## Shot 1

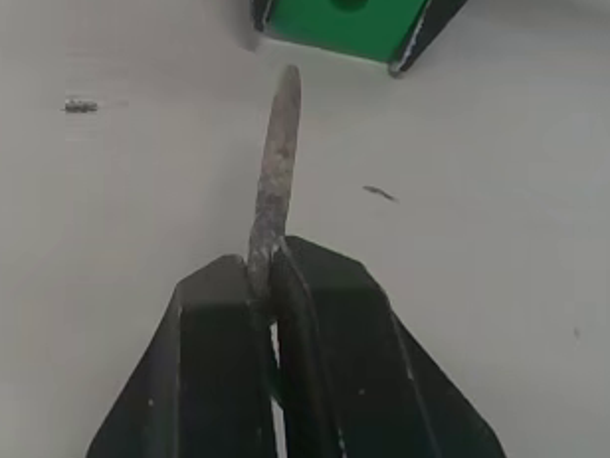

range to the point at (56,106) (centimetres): 16.0
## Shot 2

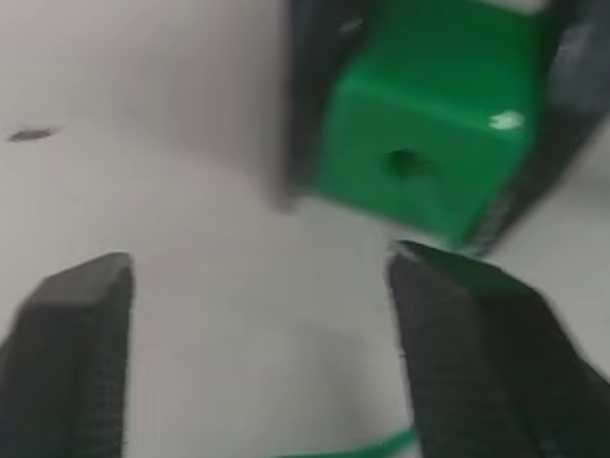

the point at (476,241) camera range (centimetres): 13.7
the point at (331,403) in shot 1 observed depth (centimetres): 6.6
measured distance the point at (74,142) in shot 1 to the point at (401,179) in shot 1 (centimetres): 6.9
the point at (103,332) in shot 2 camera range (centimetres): 7.4
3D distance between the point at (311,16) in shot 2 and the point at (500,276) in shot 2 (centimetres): 5.3
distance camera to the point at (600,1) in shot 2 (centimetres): 11.7
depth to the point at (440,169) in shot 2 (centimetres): 12.7
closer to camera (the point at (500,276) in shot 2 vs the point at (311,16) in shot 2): point at (500,276) in shot 2
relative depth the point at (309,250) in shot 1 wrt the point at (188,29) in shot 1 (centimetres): -8.9
